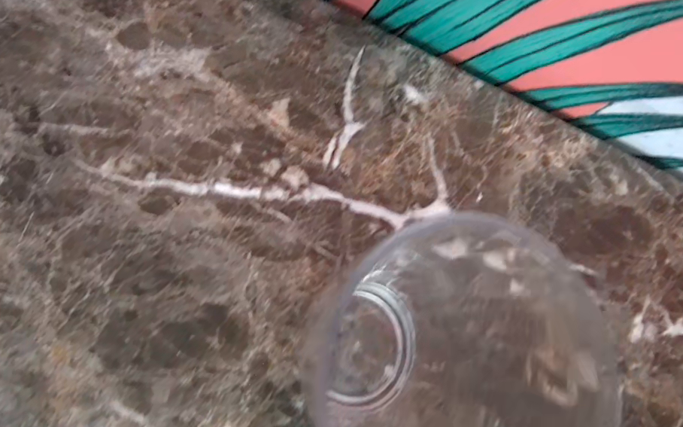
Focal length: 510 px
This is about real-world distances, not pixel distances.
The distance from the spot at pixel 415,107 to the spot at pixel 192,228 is 14.1 cm.
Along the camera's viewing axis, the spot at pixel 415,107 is 29.5 cm out.
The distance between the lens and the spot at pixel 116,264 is 24.9 cm.
